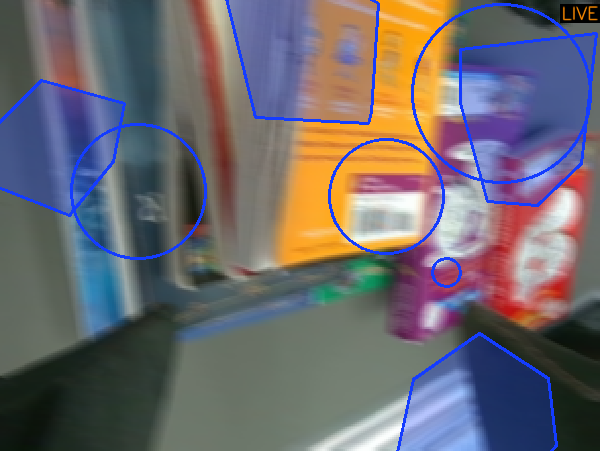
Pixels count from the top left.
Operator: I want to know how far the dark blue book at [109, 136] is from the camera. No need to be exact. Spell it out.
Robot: two hundred twenty-nine millimetres
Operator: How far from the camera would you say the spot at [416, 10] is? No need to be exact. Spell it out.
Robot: two hundred fifty-five millimetres
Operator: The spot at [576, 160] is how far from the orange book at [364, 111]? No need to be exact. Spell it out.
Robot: three hundred one millimetres
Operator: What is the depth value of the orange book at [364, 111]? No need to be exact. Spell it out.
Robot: two hundred forty-six millimetres
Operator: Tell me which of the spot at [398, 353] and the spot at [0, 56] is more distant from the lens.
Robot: the spot at [398, 353]
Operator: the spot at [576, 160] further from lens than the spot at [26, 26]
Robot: yes
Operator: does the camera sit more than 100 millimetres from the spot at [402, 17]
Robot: yes
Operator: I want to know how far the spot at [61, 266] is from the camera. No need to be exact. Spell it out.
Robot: two hundred seventy-one millimetres
